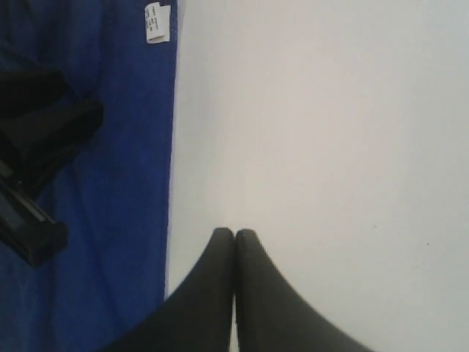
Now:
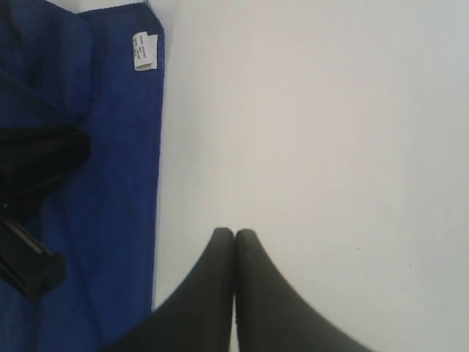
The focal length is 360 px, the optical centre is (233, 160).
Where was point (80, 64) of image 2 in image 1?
[90, 35]
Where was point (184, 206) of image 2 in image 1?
[197, 182]
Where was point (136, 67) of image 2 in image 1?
[148, 40]
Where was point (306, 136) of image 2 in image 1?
[323, 113]
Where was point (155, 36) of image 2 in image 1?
[168, 7]
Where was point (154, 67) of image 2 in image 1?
[167, 39]
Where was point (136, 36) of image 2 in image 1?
[148, 7]
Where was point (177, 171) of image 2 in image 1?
[190, 147]
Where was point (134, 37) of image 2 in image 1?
[146, 7]
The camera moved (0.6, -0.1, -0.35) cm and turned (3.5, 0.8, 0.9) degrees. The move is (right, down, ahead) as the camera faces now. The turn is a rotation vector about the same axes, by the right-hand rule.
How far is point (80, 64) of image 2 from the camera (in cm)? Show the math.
Match in image 1: (90, 35)
Lens distortion: small
Without the rotation = (90, 35) rotated by (-3.5, -0.8, -0.9) degrees = (85, 61)
Disparity in x = 85 - 80 = 5 px, too small to triangulate
Estimated depth ~ 28.3 cm
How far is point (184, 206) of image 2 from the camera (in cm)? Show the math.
Match in image 1: (197, 182)
Lens distortion: small
Without the rotation = (197, 182) rotated by (-3.5, -0.8, -0.9) degrees = (192, 205)
Disparity in x = 192 - 184 = 8 px, too small to triangulate
Estimated depth ~ 24.7 cm
